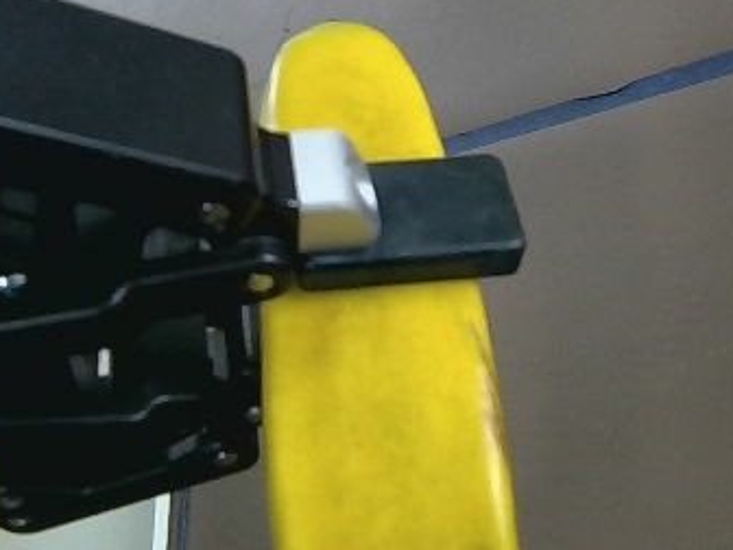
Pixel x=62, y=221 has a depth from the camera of 0.147 m.
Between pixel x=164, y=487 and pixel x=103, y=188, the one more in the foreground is pixel x=103, y=188.
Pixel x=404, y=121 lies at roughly 0.187 m from the camera.
